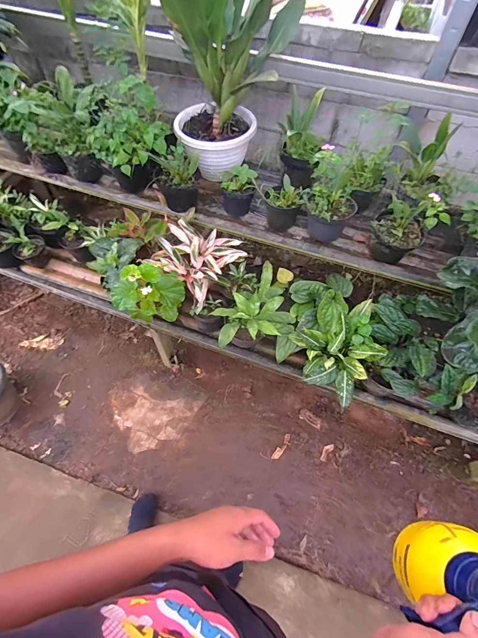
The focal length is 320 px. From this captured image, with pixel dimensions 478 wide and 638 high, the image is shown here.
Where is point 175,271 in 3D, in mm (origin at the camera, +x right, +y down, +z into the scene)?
(-252, -187, 1275)

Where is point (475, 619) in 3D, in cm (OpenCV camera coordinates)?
(23.6, 30.0, 32.1)

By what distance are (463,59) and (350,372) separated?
56.61 inches

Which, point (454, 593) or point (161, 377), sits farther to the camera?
point (161, 377)

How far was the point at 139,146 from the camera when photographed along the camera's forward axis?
1.20 meters

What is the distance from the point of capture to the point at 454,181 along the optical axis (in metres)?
1.20

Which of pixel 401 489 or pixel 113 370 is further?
pixel 113 370

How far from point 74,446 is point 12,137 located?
4.562 feet

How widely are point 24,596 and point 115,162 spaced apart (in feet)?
4.14

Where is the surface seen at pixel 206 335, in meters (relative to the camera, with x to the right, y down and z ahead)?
(-0.134, 0.067, 1.338)

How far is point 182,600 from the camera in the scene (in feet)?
1.17

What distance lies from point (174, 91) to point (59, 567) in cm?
219.7

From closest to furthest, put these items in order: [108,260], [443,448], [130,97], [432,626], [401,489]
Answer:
[432,626] → [130,97] → [108,260] → [401,489] → [443,448]

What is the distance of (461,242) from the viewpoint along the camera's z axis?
124.0cm

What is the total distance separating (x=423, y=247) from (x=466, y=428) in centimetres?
68.4

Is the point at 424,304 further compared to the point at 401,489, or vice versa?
the point at 401,489

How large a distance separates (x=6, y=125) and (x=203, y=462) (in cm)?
167.4

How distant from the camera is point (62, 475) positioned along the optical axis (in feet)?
4.62

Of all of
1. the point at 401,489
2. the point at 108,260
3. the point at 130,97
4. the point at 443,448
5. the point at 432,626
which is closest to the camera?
the point at 432,626

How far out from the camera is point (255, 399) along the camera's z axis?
162.0 centimetres

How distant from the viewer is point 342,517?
132.6cm

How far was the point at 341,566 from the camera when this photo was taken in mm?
1238

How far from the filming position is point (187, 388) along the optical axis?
1.65m
